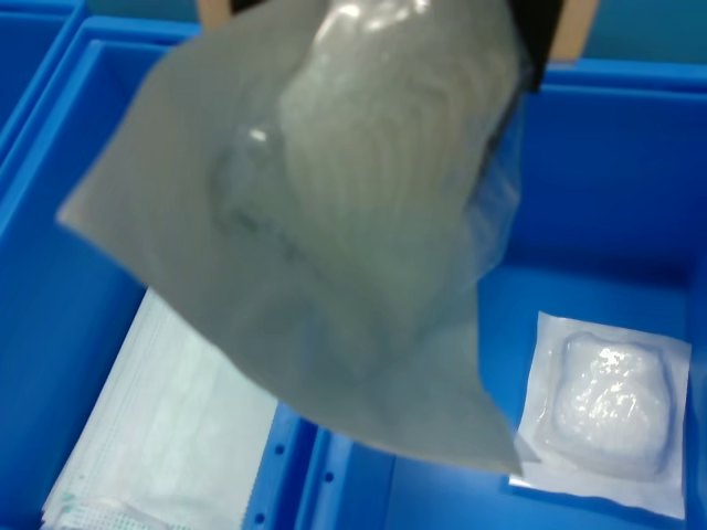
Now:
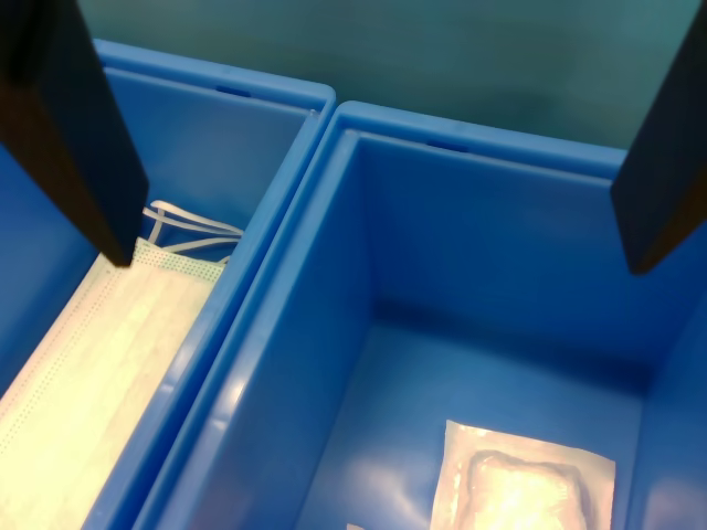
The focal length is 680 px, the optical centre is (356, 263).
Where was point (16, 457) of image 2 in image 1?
[141, 413]
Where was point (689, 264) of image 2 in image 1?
out of view
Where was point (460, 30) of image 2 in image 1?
out of view
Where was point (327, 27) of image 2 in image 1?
out of view
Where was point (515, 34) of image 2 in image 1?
out of view
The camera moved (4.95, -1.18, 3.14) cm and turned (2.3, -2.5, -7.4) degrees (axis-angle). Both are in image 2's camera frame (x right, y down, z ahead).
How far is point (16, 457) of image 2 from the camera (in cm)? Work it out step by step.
Match in image 1: (141, 413)
Lens distortion: small
Corrected for the turn = (141, 413) rotated by (-2.3, 2.5, 7.4) degrees = (152, 413)
Shift in x = 152 - 16 = 136 px
Pixels from centre = 152 - 356 = -204 px
Depth = (focal length × move right - pixels from centre × move ahead) / shift = (680 × 4.95 - (-204) × 3.14) / 136 = (3366 - (-640.56)) / 136 = 4006.56 / 136 = 29.5 cm
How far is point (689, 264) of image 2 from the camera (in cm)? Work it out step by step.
Match in image 1: out of view, so can't triangulate
Depth by eye ≈ 26.0 cm
